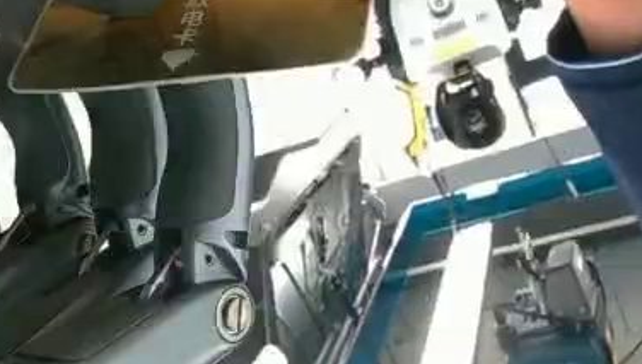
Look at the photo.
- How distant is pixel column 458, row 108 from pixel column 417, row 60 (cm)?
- 21.8 centimetres
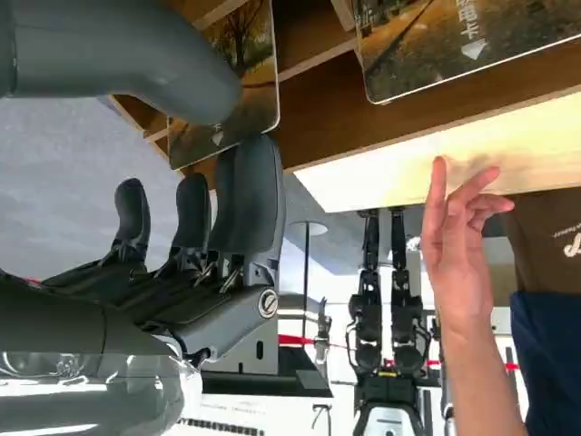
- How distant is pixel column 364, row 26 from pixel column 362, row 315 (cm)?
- 194.8 centimetres
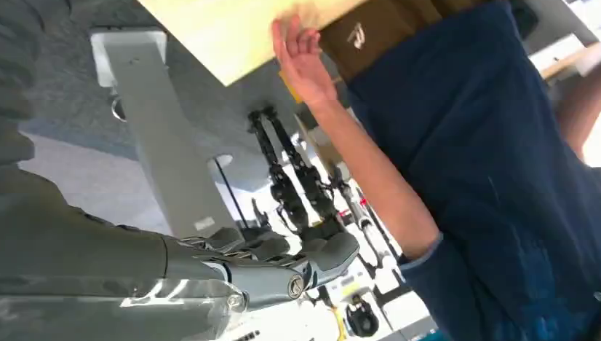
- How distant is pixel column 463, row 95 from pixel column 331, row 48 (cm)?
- 27.2 centimetres
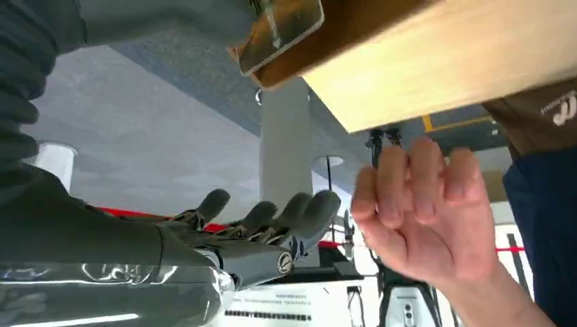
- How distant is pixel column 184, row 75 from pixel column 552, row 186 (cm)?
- 158.8 centimetres
